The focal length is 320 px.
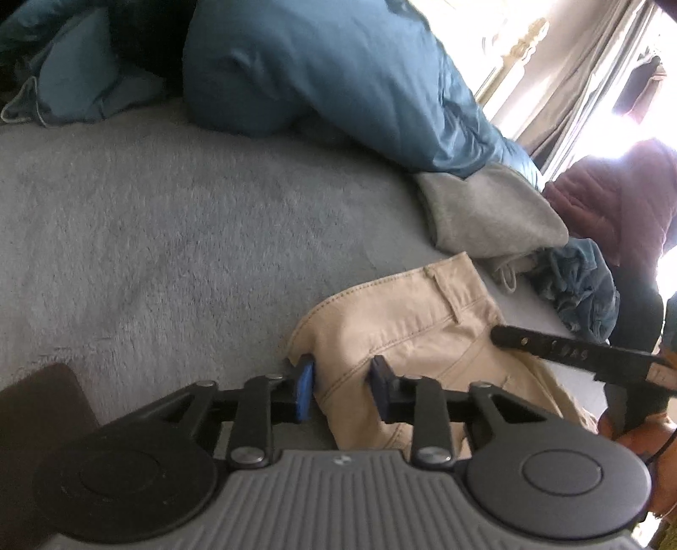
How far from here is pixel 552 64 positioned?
0.970 m

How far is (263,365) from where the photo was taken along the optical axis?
165 mm

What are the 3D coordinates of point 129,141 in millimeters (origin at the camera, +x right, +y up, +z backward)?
(-199, 135, -216)

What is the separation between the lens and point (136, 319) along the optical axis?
0.465 ft

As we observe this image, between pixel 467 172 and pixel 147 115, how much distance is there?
46.3 cm

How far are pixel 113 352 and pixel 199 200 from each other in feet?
0.455

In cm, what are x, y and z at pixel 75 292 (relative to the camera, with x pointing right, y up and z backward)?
(-15.2, -0.3, -12.9)

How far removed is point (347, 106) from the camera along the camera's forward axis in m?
0.289

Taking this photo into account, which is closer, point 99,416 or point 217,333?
point 99,416

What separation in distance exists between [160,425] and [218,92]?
0.293 m

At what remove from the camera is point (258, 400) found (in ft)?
0.275

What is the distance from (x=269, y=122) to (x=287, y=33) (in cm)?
10.7

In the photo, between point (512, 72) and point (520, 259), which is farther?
point (512, 72)

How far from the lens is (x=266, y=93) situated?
0.252 m

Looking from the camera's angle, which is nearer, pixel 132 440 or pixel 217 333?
pixel 132 440

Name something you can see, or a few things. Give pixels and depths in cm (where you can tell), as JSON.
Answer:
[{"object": "grey fleece bed cover", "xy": [169, 237], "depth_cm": 18.6}, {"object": "blue duvet", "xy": [330, 72], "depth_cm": 25.1}, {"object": "maroon jacket", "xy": [618, 203]}]

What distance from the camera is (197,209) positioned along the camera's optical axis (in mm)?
213

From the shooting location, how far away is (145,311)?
147 millimetres
